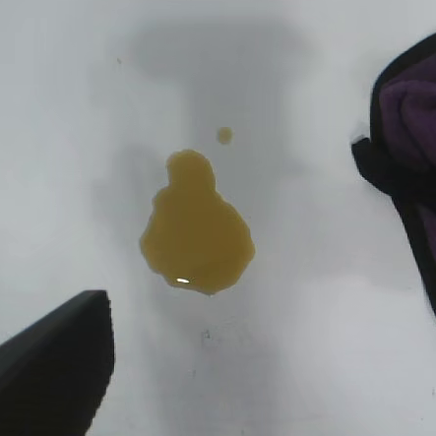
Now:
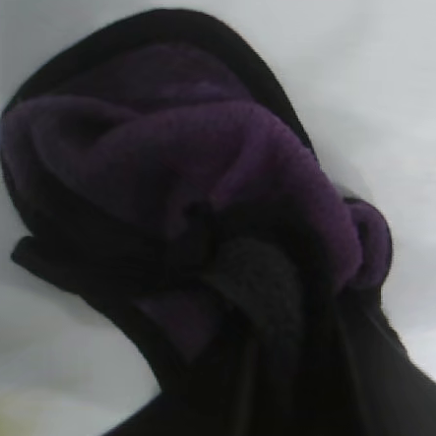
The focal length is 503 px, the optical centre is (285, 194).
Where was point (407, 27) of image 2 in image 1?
[320, 24]
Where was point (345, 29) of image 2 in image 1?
[290, 34]
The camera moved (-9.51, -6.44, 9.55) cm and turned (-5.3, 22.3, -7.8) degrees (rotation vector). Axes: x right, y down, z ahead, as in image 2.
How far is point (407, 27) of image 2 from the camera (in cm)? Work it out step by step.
Match in image 1: (320, 24)
Lens distortion: small
With the camera's turn undone = (320, 24) rotated by (5.3, -22.3, 7.8) degrees = (145, -46)
Parallax in x = 145 − 407 = -262 px
Pixels from centre = 145 − 285 = -140 px
Depth = (focal length × move right − pixels from centre × move ahead) ÷ parallax = (503 × (-9.51) − (-140) × 9.55) ÷ (-262) = (-4783.53 − (-1337)) ÷ (-262) = -3446.53 ÷ (-262) = 13.2 cm
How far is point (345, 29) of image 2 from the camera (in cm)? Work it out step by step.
Match in image 1: (290, 34)
Lens distortion: small
With the camera's turn undone = (290, 34) rotated by (5.3, -22.3, 7.8) degrees = (110, -44)
Parallax in x = 110 − 345 = -235 px
Pixels from centre = 110 − 285 = -175 px
Depth = (focal length × move right − pixels from centre × move ahead) ÷ parallax = (503 × (-9.51) − (-175) × 9.55) ÷ (-235) = (-4783.53 − (-1671.25)) ÷ (-235) = -3112.28 ÷ (-235) = 13.2 cm
